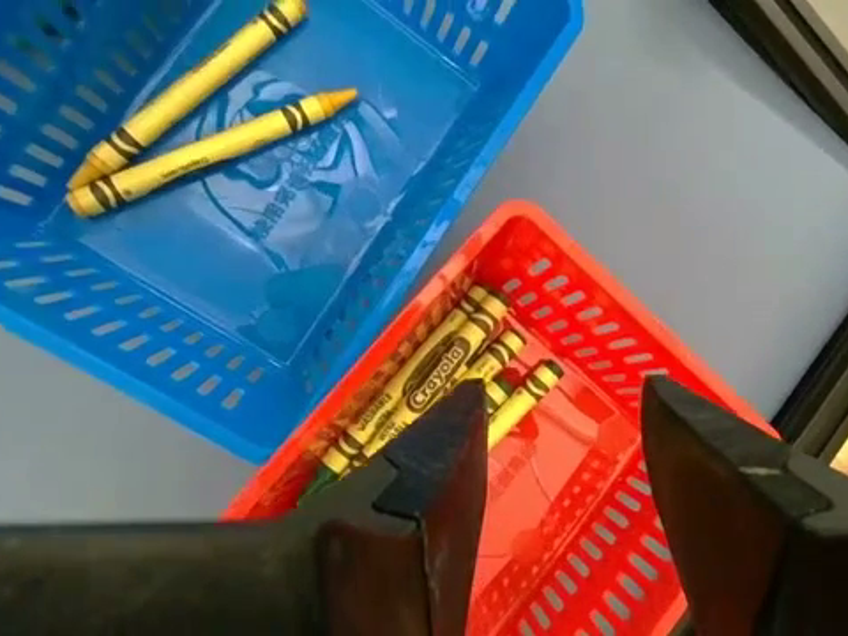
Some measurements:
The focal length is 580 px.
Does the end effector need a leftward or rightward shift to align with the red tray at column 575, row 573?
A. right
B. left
A.
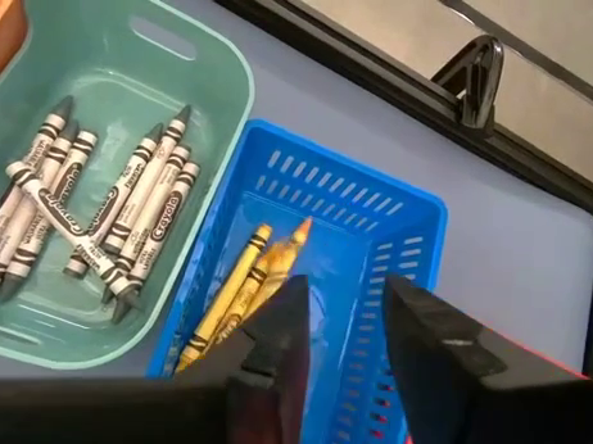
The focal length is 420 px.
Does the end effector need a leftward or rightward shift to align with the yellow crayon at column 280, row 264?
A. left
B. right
A.
